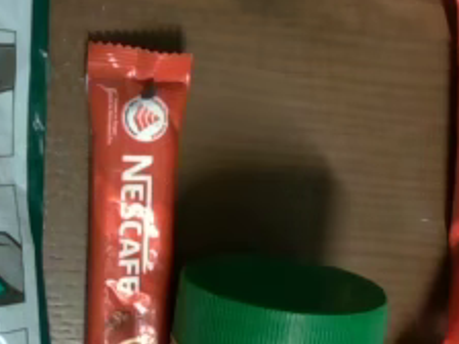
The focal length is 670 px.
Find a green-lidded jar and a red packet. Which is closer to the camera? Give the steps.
Green-lidded jar: at (279, 330), depth ~ 18.3 cm
Red packet: at (138, 78), depth ~ 21.0 cm
Compare the depths: 18.3 < 21.0
Answer: green-lidded jar
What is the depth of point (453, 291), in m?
0.251
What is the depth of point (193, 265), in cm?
21.9
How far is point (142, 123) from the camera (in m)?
0.211
